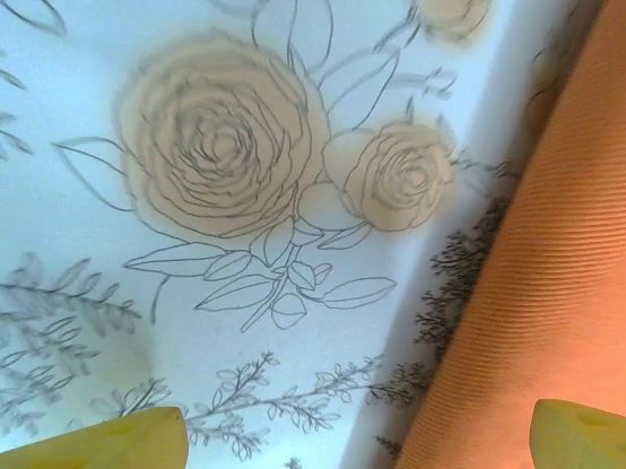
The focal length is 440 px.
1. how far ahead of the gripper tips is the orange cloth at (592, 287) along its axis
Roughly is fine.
Roughly 2 cm.
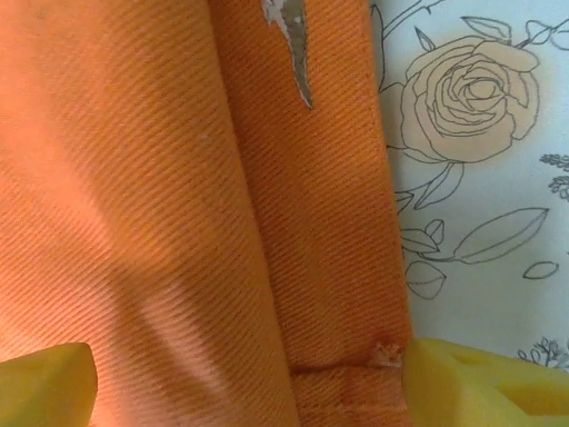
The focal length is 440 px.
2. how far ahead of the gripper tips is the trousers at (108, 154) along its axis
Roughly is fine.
Roughly 1 cm.
